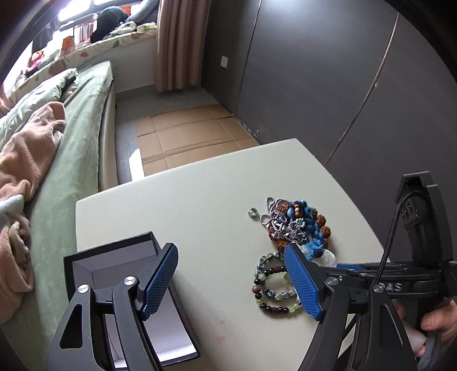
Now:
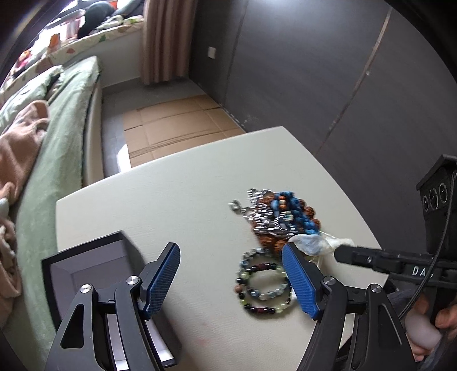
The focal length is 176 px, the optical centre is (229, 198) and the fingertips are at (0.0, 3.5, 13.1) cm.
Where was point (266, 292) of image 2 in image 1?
[280, 293]
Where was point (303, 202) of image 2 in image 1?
[315, 210]
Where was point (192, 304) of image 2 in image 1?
[211, 303]
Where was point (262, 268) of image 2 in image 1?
[277, 270]
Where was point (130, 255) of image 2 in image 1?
[157, 255]
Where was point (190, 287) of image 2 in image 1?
[209, 287]
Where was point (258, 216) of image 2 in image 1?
[274, 222]
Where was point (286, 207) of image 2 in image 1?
[300, 214]
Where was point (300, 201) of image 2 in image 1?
[312, 209]
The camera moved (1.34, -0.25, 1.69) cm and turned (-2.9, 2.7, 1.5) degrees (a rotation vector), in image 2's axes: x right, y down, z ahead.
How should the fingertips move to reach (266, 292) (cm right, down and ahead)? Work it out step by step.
Same point in image 1: (280, 293)
Lens distortion: too large to triangulate
Estimated depth ≈ 17.0 cm
Right of the camera ≈ 4.0 cm
Down from the camera ≈ 10.3 cm
Offset = (right, down, depth) − fingertips = (4.0, 10.3, 17.0) − (0.0, 3.5, 13.1) = (4.0, 6.8, 3.9) cm
Between the fingers? no
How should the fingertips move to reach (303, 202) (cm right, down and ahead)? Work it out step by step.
Same point in image 1: (315, 210)
Lens distortion: small
With the camera's turn undone = (315, 210) rotated by (2.9, -2.7, -1.5) degrees = (305, 199)
Shift in y = 199 − 202 = -3 px, too small to triangulate
Estimated depth ≈ 21.9 cm
Right of the camera ≈ 9.7 cm
Down from the camera ≈ 0.5 cm
Offset = (right, down, depth) − fingertips = (9.7, 0.5, 21.9) − (0.0, 3.5, 13.1) = (9.7, -3.0, 8.8) cm
Between the fingers? no
